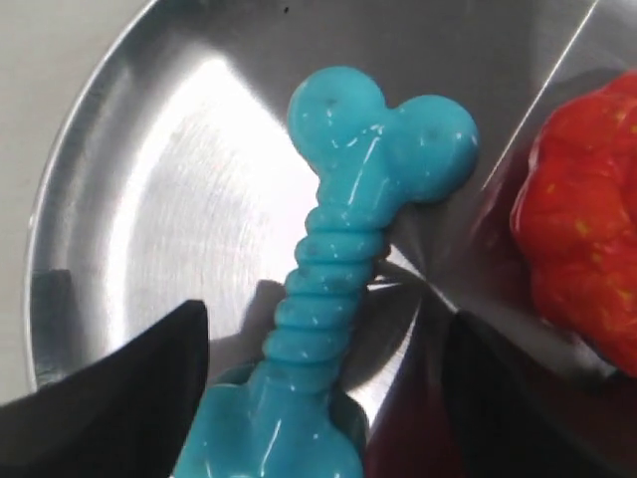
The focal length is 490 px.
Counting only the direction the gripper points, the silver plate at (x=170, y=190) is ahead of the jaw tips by 6 cm.
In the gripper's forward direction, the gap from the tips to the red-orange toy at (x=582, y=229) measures 1 cm.
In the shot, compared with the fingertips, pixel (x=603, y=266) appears higher.
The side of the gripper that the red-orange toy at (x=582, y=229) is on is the right.
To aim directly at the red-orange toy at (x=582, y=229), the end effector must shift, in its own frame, up.
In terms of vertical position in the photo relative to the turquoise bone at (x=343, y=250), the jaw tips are further down.
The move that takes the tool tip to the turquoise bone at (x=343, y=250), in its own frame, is 1 cm to the right, 1 cm up and 3 cm forward.
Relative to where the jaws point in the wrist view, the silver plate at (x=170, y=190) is 2 cm up.
